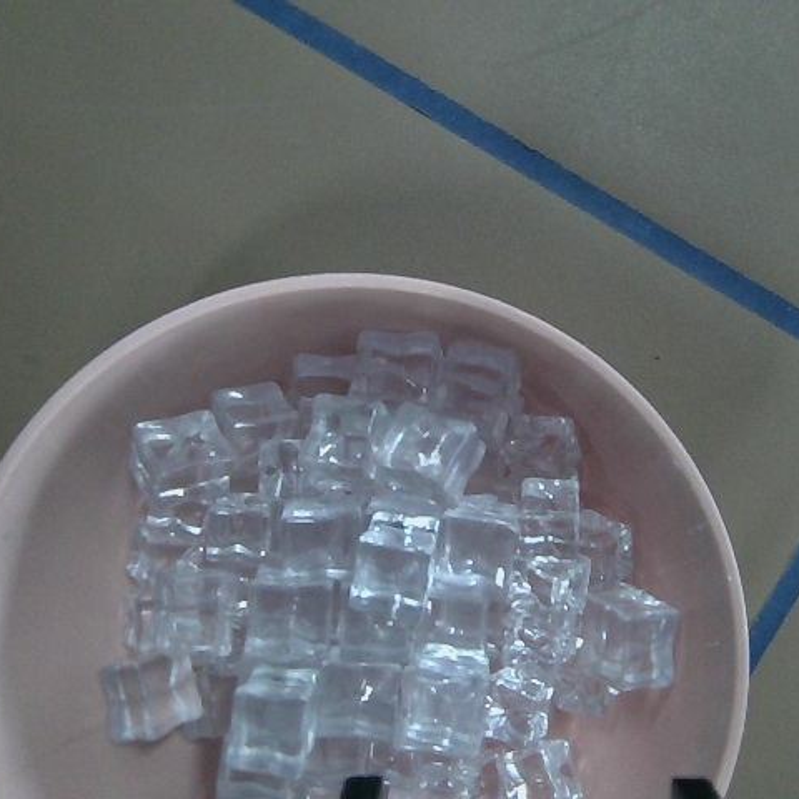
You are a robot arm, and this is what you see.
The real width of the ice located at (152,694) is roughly 1.0 inches.
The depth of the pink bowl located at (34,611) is 8.6 inches.
